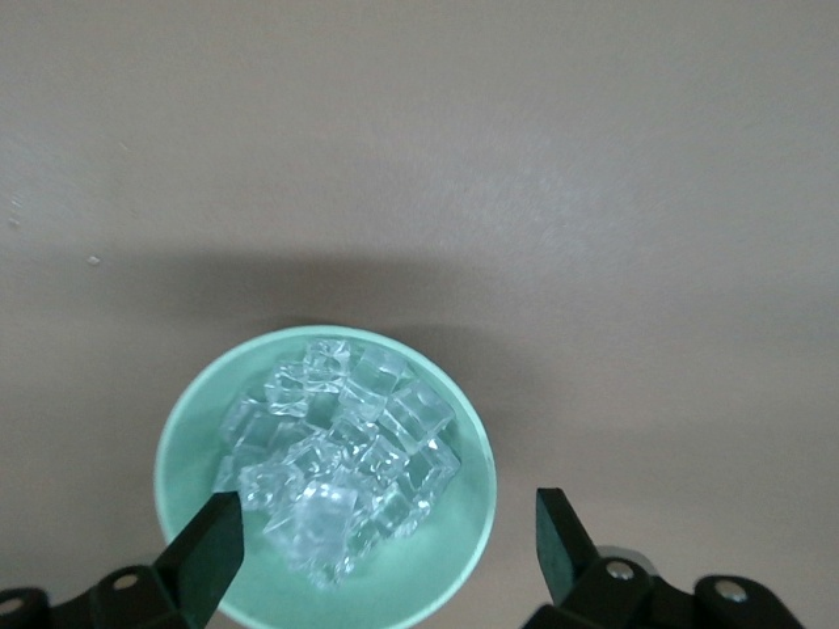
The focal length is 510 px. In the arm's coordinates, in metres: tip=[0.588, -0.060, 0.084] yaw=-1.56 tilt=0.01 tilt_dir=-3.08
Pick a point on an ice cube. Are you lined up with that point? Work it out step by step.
Ice cube: pixel (369, 387)
Where the gripper would land: (396, 440)
Offset right in the picture ~ -0.012 m
Offset up in the picture ~ 0.023 m
Picture right, in the arm's axes = (cos(yaw), sin(yaw)) = (cos(-1.56), sin(-1.56)) = (0.011, -1.000)
Picture up, in the arm's axes = (-sin(yaw), cos(yaw)) = (1.000, 0.011)
Move = offset right * picture right + offset up * picture up = -0.012 * (0.011, -1.000) + 0.023 * (1.000, 0.011) = (0.023, 0.012) m
New position = tip + move = (0.588, -0.060) + (0.023, 0.012) = (0.611, -0.048) m
Distance to move = sqrt(0.023**2 + 0.012**2) = 0.026 m
Lined up (within 0.02 m)? 0.026 >= 0.02, so no
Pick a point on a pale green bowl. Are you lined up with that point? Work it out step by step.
Pale green bowl: pixel (397, 586)
Where the gripper would land: (396, 440)
Offset right in the picture ~ -0.001 m
Offset up in the picture ~ -0.063 m
Picture right, in the arm's axes = (cos(yaw), sin(yaw)) = (cos(-1.56), sin(-1.56)) = (0.011, -1.000)
Picture up, in the arm's axes = (-sin(yaw), cos(yaw)) = (1.000, 0.011)
Move = offset right * picture right + offset up * picture up = -0.001 * (0.011, -1.000) + (-0.063) * (1.000, 0.011) = (-0.063, 0.000) m
New position = tip + move = (0.588, -0.060) + (-0.063, 0.000) = (0.525, -0.060) m
Distance to move = sqrt((-0.063)**2 + 0.000**2) = 0.063 m
Lined up (within 0.02 m)? 0.063 >= 0.02, so no
